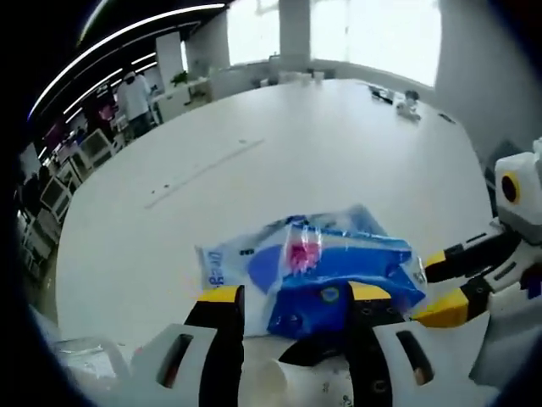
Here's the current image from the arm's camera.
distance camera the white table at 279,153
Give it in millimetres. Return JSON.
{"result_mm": 350}
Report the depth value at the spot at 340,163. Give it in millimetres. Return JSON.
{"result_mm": 326}
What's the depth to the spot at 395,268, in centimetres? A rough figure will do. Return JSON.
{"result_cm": 14}
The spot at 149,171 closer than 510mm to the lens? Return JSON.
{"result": true}
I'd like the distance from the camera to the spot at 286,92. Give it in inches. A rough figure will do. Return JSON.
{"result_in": 30}
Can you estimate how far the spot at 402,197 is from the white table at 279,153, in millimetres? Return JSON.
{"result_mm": 247}
